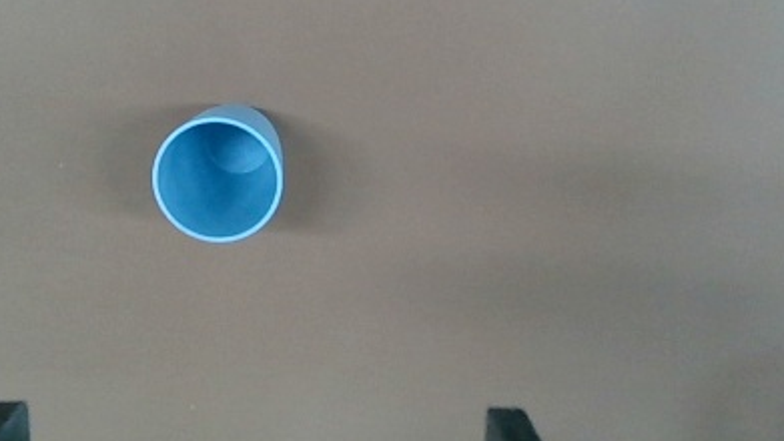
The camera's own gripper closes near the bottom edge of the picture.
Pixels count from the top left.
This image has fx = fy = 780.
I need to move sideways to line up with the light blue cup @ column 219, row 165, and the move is 5.6 centimeters left.
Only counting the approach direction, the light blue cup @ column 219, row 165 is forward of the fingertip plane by 41.2 centimeters.
